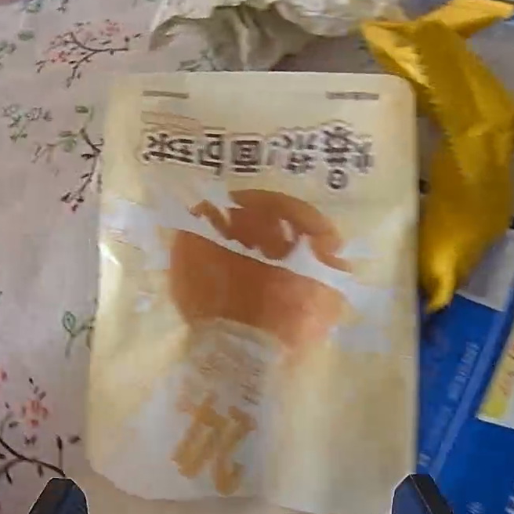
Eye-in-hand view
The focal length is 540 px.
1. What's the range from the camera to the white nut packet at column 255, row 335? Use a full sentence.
The depth of the white nut packet at column 255, row 335 is 6.1 in.
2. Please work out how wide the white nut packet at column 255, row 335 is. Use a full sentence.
The white nut packet at column 255, row 335 is approximately 3.8 in in width.
